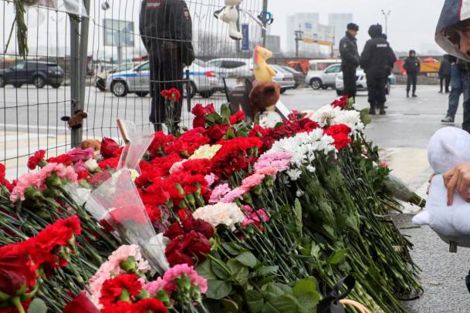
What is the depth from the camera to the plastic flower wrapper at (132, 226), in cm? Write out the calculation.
Edge pixels: (113, 172), (161, 272)
Physical span across the view ≈ 28.7 cm
Apparent span = √((161 - 113)² + (272 - 172)²) = 111 px
Focal length ≈ 680 px
Distance = focal length × physical span / apparent span = 680 × 28.7 / 111 = 175.8 cm
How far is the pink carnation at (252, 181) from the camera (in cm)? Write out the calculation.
Edge pixels: (241, 188), (263, 174)
Physical span across the view ≈ 8.2 cm
Apparent span = √((263 - 241)² + (188 - 174)²) = 26 px
Distance = focal length × physical span / apparent span = 680 × 8.2 / 26 = 214.5 cm
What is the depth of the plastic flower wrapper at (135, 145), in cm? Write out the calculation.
Edge pixels: (129, 121), (130, 170)
Physical span across the view ≈ 13.6 cm
Apparent span = √((130 - 129)² + (170 - 121)²) = 49 px
Distance = focal length × physical span / apparent span = 680 × 13.6 / 49 = 188.7 cm
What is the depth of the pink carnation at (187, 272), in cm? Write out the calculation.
Edge pixels: (162, 278), (206, 279)
Physical span across the view ≈ 9.9 cm
Apparent span = √((206 - 162)² + (279 - 278)²) = 44 px
Distance = focal length × physical span / apparent span = 680 × 9.9 / 44 = 153.0 cm
